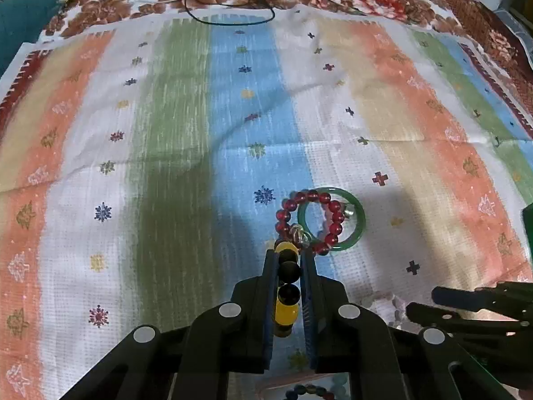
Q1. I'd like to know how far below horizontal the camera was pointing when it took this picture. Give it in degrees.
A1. 62°

